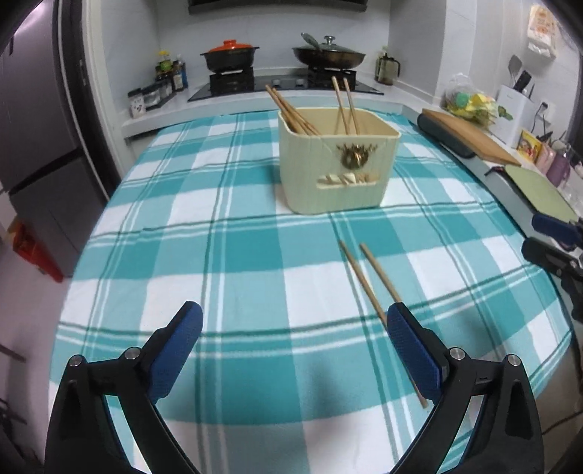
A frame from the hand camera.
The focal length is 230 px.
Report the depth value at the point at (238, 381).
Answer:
Around 18.5 cm.
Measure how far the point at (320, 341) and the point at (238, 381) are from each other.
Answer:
Around 8.9 cm.
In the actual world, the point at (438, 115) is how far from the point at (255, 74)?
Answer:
Around 91.9 cm.
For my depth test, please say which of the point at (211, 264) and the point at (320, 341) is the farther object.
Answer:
The point at (211, 264).
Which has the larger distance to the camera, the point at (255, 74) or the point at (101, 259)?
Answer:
The point at (255, 74).
